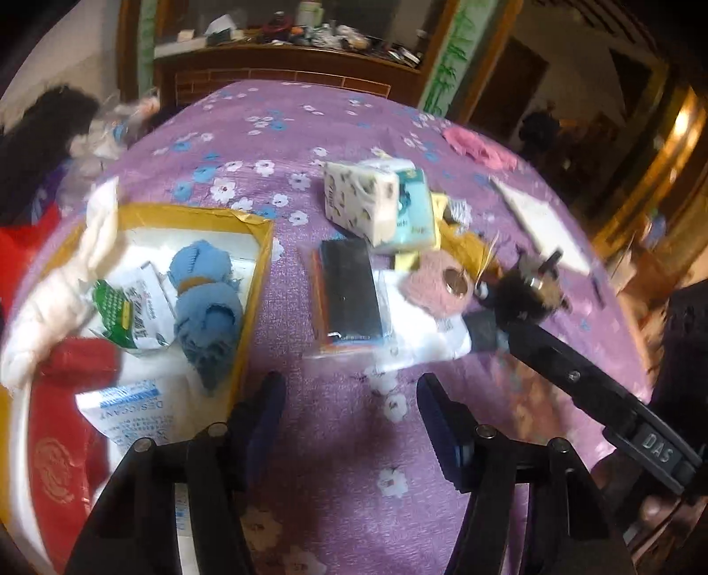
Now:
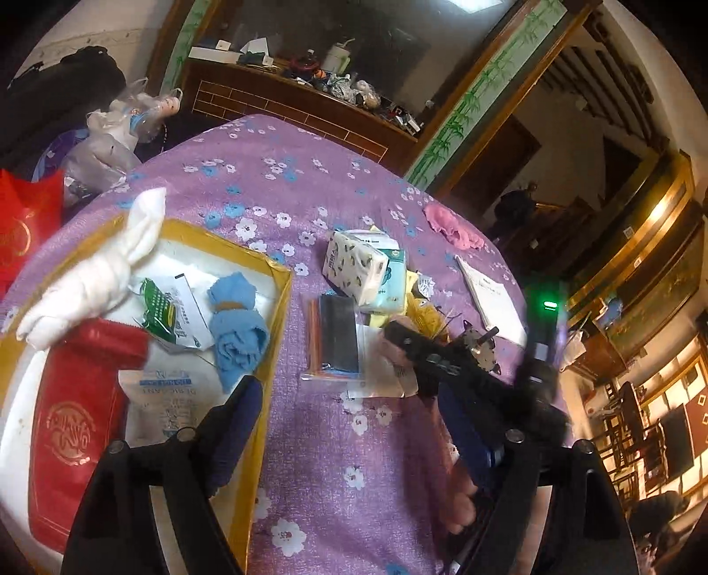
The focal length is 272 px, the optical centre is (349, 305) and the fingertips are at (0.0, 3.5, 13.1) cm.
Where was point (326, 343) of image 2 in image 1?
[333, 305]
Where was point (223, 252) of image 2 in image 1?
[187, 222]
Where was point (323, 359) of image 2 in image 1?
[330, 328]
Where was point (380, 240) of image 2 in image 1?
[391, 165]
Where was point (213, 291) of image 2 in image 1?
[172, 271]
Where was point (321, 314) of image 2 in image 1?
[324, 268]
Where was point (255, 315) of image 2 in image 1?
[222, 288]
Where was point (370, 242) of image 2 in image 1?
[378, 167]
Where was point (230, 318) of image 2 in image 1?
[185, 300]
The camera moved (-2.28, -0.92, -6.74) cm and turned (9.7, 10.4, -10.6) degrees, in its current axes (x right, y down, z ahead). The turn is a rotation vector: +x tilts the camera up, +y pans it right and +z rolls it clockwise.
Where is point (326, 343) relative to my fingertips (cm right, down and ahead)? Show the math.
Match in image 1: (333, 305)
Lens distortion: small
Corrected for the turn = (333, 305) rotated by (-9.7, -10.4, 10.6) degrees = (278, 344)
Parallax in x = 278 - 326 = -48 px
Pixels from centre = 278 - 349 = -71 px
Depth = (focal length * move right - pixels from centre * move ahead) / parallax = (272 * (-2.28) - (-71) * (-6.74)) / (-48) = (-620.16 - 478.54) / (-48) = -1098.7 / (-48) = 22.9 cm
Right of the camera = (x - centre x) * depth / focal length = (326 - 349) * 22.9 / 272 = -1.9 cm
Down from the camera = (y - centre y) * depth / focal length = (343 - 305) * 22.9 / 272 = 3.2 cm
Offset = (right, down, depth) - fingertips = (-1.9, 3.2, 22.9) - (0.0, 3.5, 13.1) = (-1.9, -0.3, 9.8) cm
Between the fingers? no
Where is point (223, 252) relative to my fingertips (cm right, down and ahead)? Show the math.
Match in image 1: (187, 222)
Lens distortion: too large to triangulate
Depth: about 21.5 cm
Right of the camera: about -10.9 cm
Down from the camera: about -4.5 cm
Offset = (right, down, depth) - fingertips = (-10.9, -4.5, 21.5) - (0.0, 3.5, 13.1) = (-10.9, -8.0, 8.4) cm
Between the fingers? no
